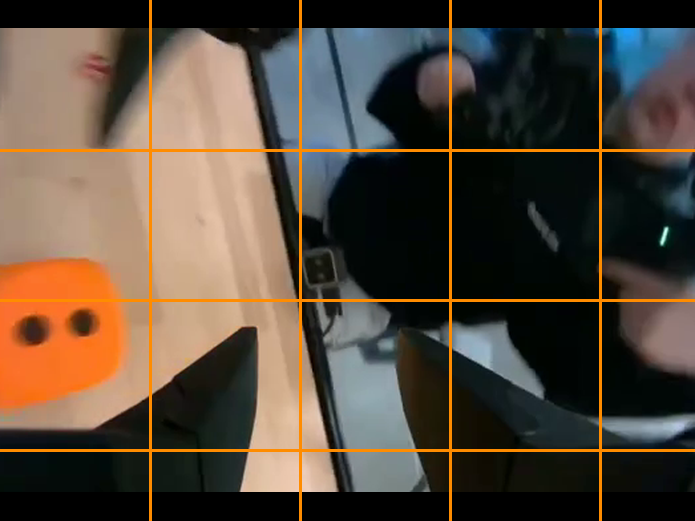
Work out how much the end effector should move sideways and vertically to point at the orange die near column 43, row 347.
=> left: 0.151 metres, down: 0.071 metres
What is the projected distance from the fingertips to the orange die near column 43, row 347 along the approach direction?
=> ~0.122 metres
